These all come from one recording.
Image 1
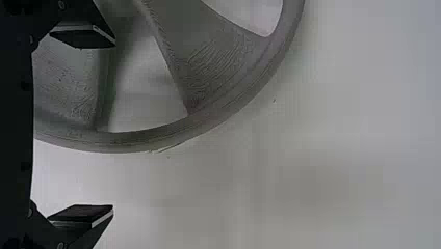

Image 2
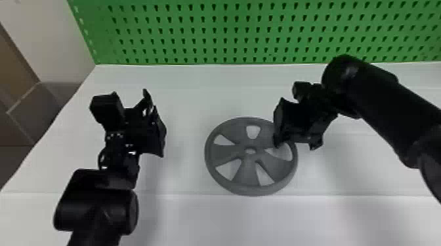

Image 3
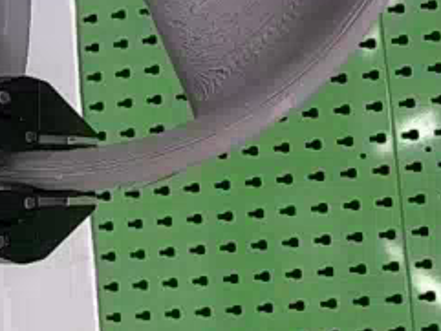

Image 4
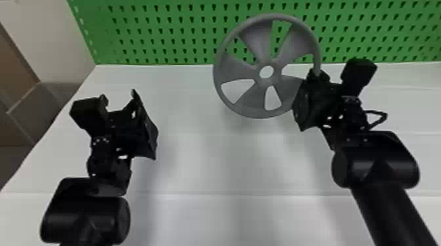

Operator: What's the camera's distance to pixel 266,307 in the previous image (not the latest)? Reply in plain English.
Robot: Pixel 266,307 in the previous image (not the latest) is at a depth of 629 millimeters.
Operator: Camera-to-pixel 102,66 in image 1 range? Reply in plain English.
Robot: The z-distance from the camera to pixel 102,66 in image 1 is 188 millimeters.
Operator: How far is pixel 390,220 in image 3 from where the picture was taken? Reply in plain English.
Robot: Measured from the camera, pixel 390,220 in image 3 is 589 millimeters away.
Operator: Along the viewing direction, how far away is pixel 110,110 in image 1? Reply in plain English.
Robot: The distance from the camera to pixel 110,110 in image 1 is 198 millimeters.
